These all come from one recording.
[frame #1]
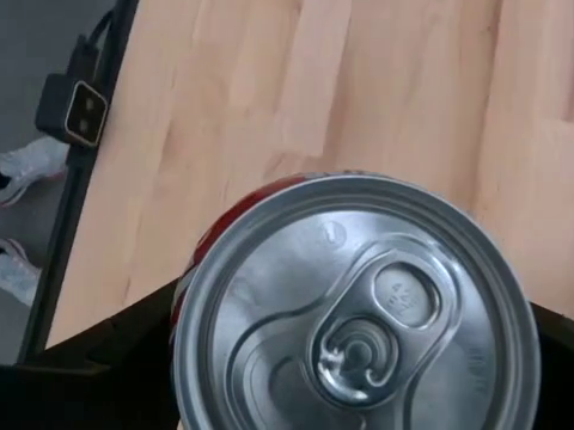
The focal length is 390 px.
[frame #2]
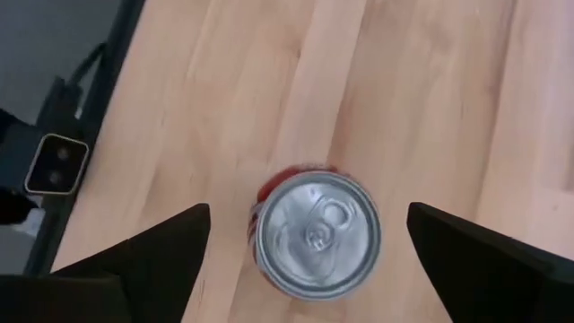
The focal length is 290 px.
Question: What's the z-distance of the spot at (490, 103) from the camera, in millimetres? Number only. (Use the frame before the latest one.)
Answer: 349

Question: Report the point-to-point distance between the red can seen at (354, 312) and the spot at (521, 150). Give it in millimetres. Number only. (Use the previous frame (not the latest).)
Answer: 351

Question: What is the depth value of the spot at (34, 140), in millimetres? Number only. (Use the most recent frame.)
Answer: 193

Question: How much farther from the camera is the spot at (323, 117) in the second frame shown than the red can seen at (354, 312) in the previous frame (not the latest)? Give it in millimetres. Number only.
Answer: 190

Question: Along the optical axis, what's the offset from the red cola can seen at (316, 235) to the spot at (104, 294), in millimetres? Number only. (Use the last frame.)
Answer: -70

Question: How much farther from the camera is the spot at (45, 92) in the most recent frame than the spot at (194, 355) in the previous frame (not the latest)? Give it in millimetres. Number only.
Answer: 178

